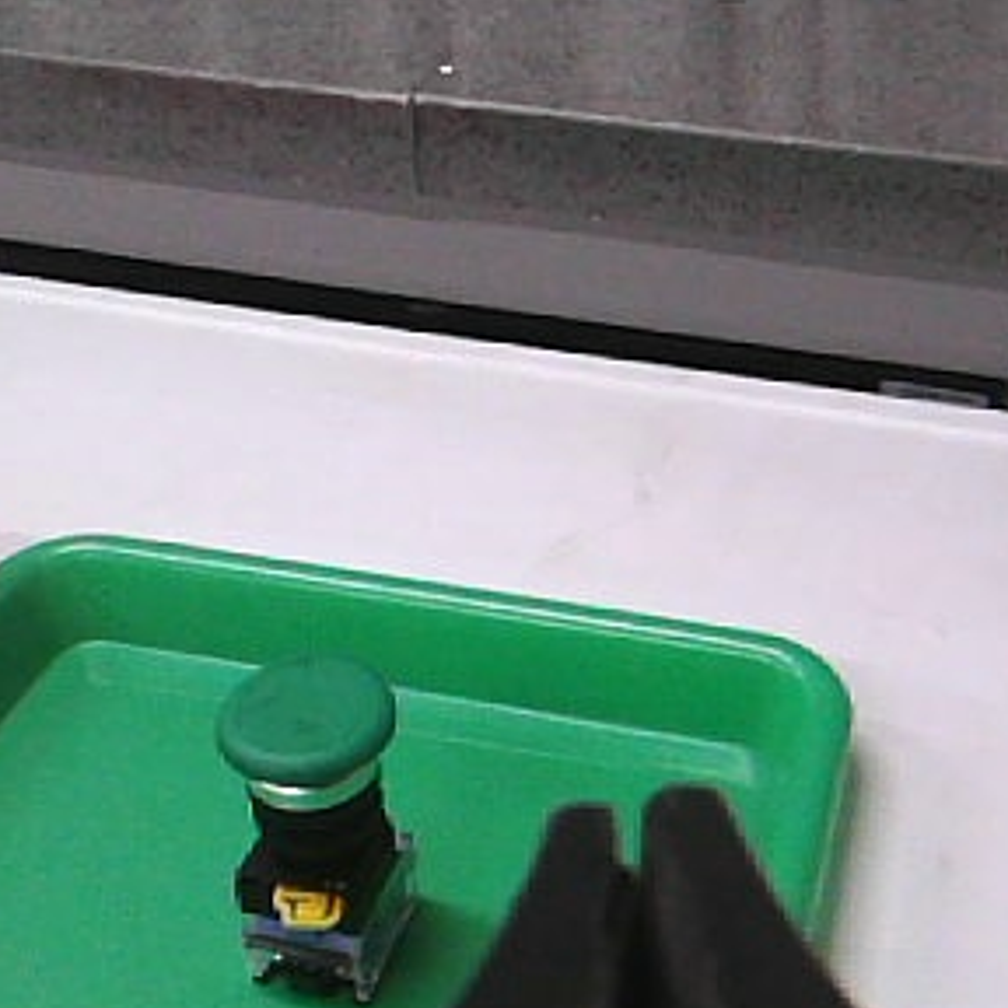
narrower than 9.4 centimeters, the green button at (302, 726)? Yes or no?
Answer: yes
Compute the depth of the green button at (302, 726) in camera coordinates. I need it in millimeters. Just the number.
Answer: 371
